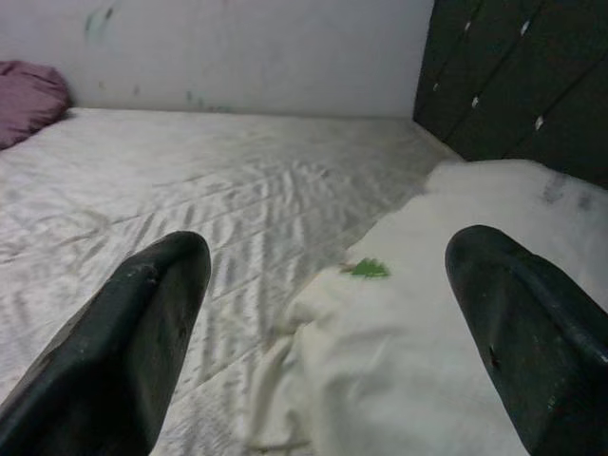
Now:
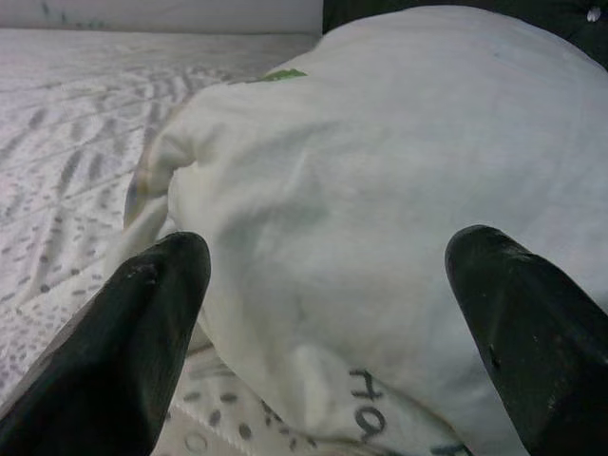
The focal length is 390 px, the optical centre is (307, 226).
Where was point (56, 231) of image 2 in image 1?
[211, 329]
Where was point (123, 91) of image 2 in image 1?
[245, 188]
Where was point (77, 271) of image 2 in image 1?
[226, 365]
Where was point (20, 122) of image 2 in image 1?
[178, 219]
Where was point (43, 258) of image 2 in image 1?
[205, 352]
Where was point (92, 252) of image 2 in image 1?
[233, 351]
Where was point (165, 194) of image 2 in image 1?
[291, 337]
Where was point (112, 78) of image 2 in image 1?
[237, 172]
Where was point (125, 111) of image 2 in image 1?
[248, 212]
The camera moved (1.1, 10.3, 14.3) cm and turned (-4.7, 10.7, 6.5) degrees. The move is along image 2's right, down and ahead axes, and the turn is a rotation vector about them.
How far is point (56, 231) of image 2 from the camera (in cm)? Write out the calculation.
Match in image 1: (211, 329)
Lens distortion: small
With the camera's turn undone = (211, 329) rotated by (4.7, -10.7, -6.5) degrees = (143, 316)
Parallax in x = 143 − 56 = 87 px
Pixels from centre = 143 − 307 = -164 px
Depth = (focal length × move right − pixels from centre × move ahead) / parallax = (390 × 1.1 − (-164) × 14.3) / 87 = (429 − (-2345.2)) / 87 = 2774.2 / 87 = 31.9 cm
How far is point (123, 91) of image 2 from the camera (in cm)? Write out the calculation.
Match in image 1: (245, 188)
Lens distortion: small
With the camera's turn undone = (245, 188) rotated by (4.7, -10.7, -6.5) degrees = (160, 165)
Parallax in y = 165 − 91 = 74 px
Pixels from centre = 165 − 226 = -61 px
Depth = (focal length × move down − pixels from centre × move ahead) / parallax = (390 × 10.3 − (-61) × 14.3) / 74 = (4017 − (-872.3)) / 74 = 4889.3 / 74 = 66.1 cm
